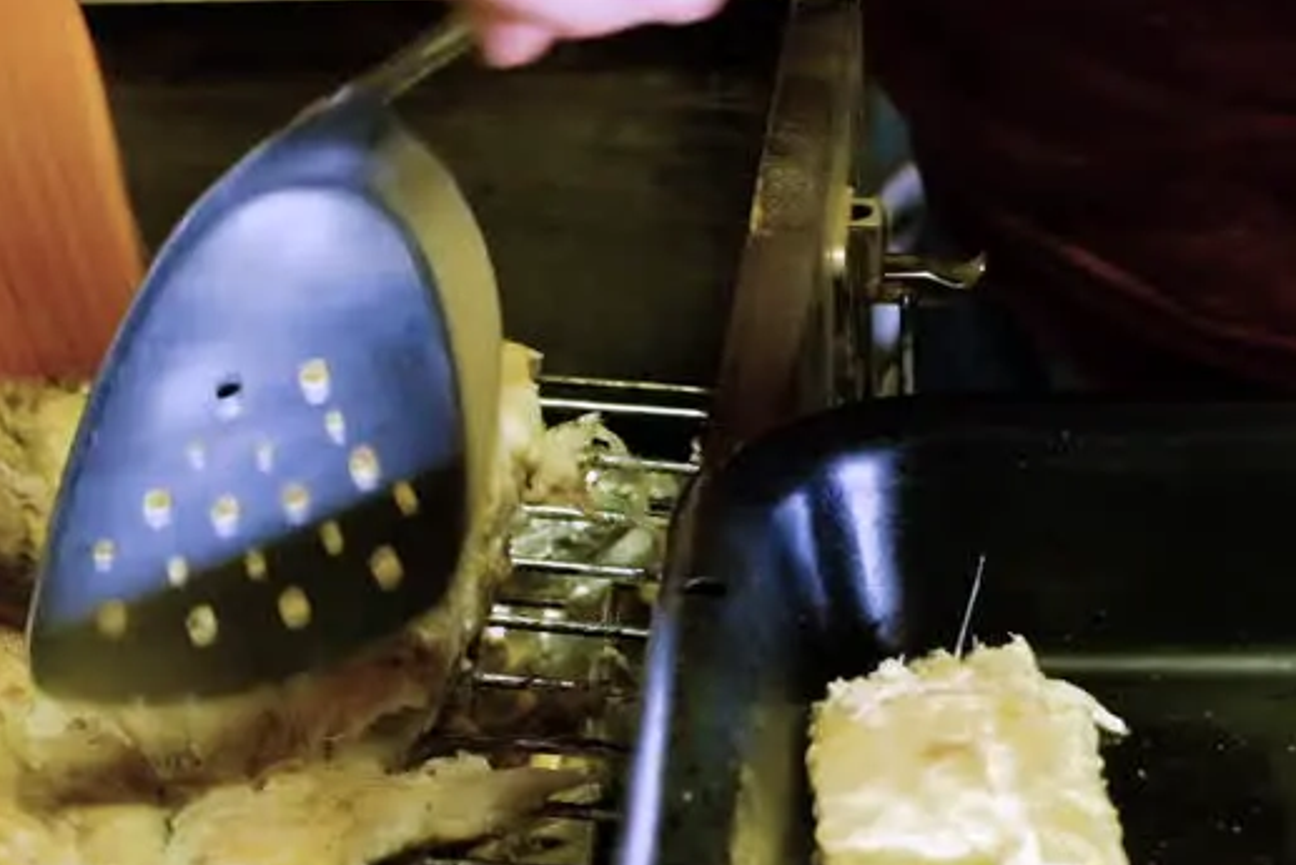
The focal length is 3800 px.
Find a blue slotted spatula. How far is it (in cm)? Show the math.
Location: (282, 414)
Edge pixels: (146, 698), (467, 28)
Apparent size = √((467 − 146)² + (698 − 28)²) = 743 px
Real size ≈ 15.0 cm
Distance from the camera = focal length × real size / apparent size = 3800 × 15.0 / 743 = 76.7 cm
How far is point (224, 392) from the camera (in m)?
0.758
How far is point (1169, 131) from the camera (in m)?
0.893
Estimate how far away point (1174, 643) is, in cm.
83.1
